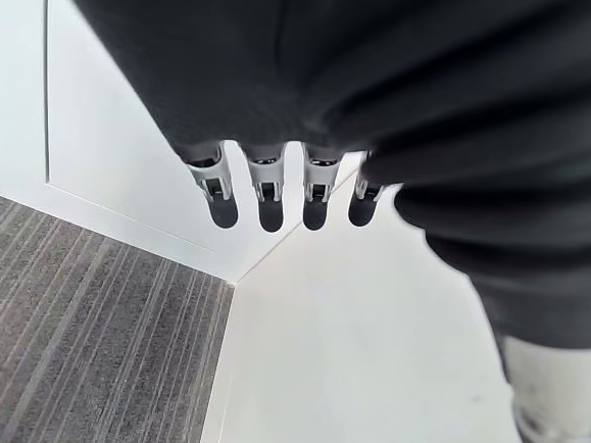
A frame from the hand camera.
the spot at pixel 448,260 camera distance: 71 mm
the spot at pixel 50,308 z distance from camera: 511 mm
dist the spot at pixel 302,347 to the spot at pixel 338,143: 392 mm
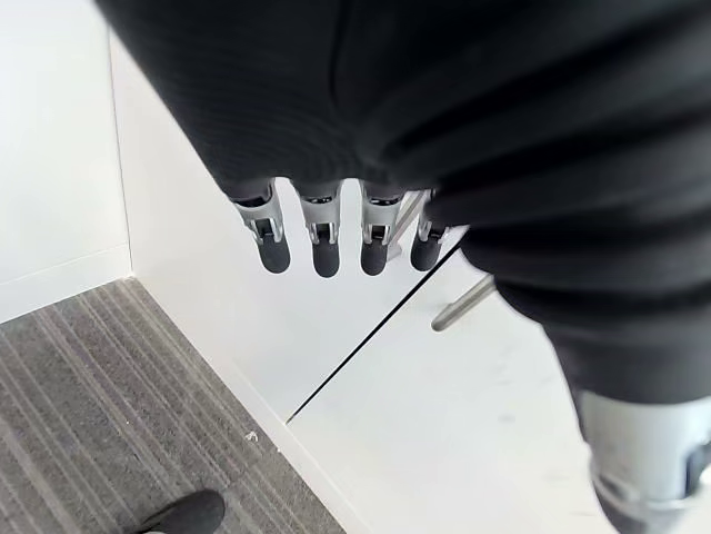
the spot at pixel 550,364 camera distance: 230 mm
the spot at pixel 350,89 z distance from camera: 56 mm
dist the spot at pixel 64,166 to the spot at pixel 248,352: 343 mm
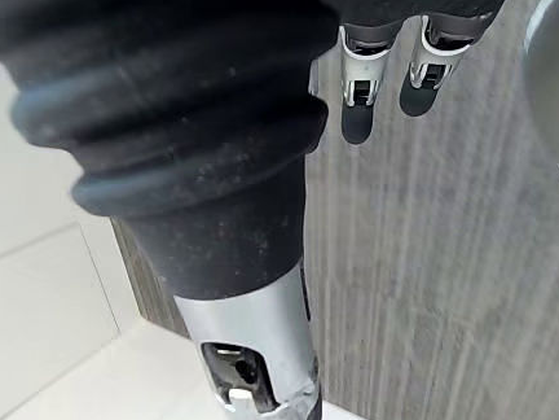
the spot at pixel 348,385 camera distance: 814 mm
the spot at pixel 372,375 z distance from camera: 786 mm
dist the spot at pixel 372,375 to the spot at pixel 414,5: 804 mm
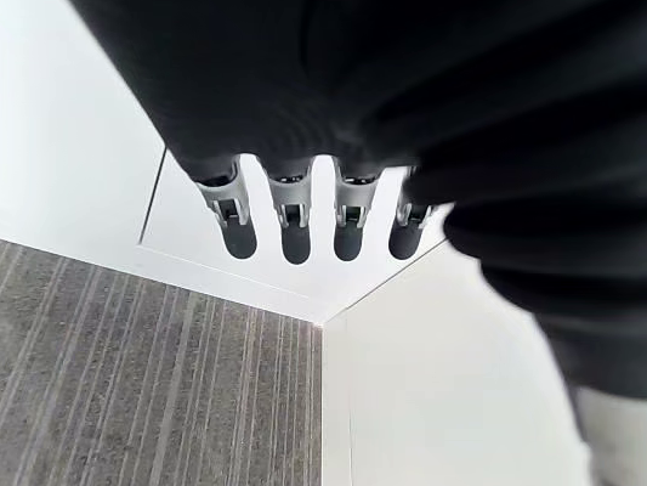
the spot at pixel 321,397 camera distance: 683 mm
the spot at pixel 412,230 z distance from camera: 156 mm
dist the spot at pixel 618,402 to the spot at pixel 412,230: 103 mm
